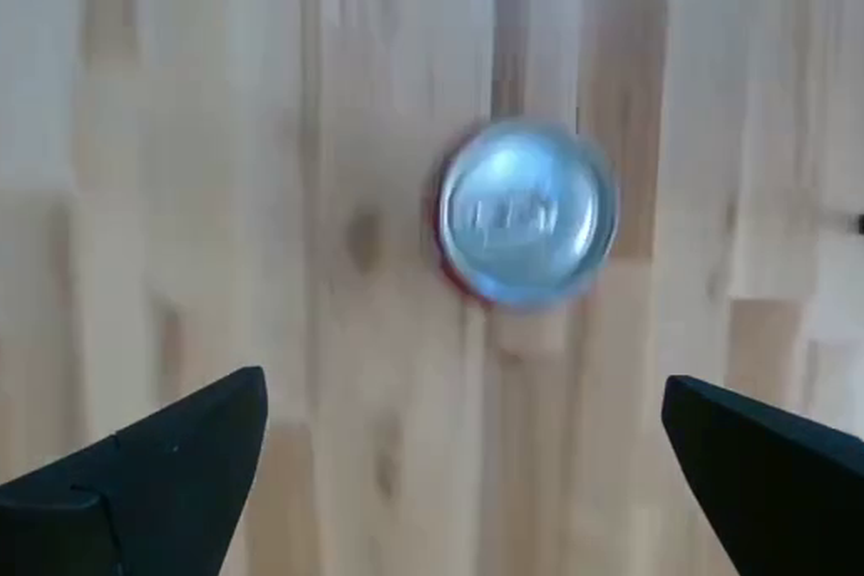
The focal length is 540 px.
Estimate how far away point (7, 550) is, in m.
0.046
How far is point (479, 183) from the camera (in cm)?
28.4
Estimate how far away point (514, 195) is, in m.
0.284
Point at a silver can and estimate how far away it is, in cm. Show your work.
Pixel: (526, 216)
Opposite edges: (512, 307), (542, 124)
Apparent size = √((542 − 512)² + (307 − 124)²) = 185 px
Actual size ≈ 9.7 cm
Depth = focal length × actual size / apparent size = 540 × 9.7 / 185 = 28.3 cm
